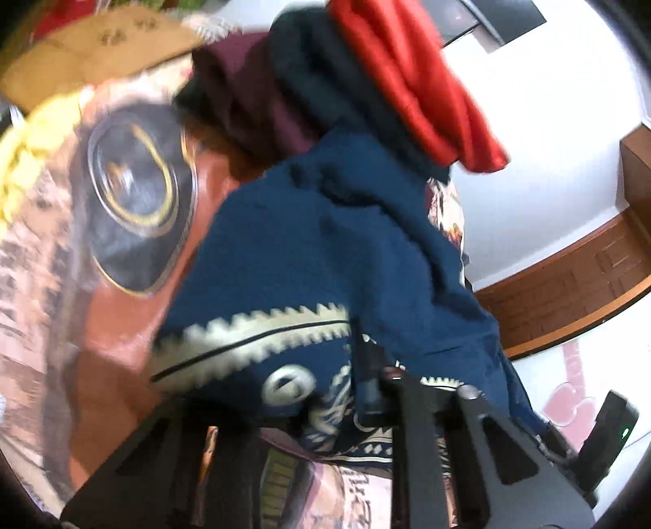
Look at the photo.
What's the distance to the spot at pixel (495, 294) from the camera position? Tell me briefly.
Answer:
Depth: 178.9 centimetres.
What is the depth value of the spot at pixel (155, 255)? Tell me briefly.
Answer:
14.0 centimetres, roughly.
Is it the case that the spot at pixel (507, 202) lies farther from the camera than the spot at pixel (134, 246)? Reply YES or NO.
Answer:
YES.
From the camera's point of view, is the spot at pixel (485, 110) more than 74 centimetres away? Reply YES or NO.
Answer:
YES.
How far does the spot at pixel (171, 284) lie from the point of view of this shot? Tell me briefly.
Answer:
Maybe 14.1 centimetres.
For this image, determine the depth of the spot at pixel (514, 134). Answer in a sentence.
Answer:
It's about 100.1 centimetres away.
I want to know how far the spot at pixel (155, 255) is from the spot at pixel (485, 110). Answer in a sentence.
Answer:
They're about 158.5 centimetres apart.
Distance between the spot at pixel (134, 246) and the spot at pixel (495, 294) please
Answer in a sentence.
Answer:
I get 234.3 centimetres.
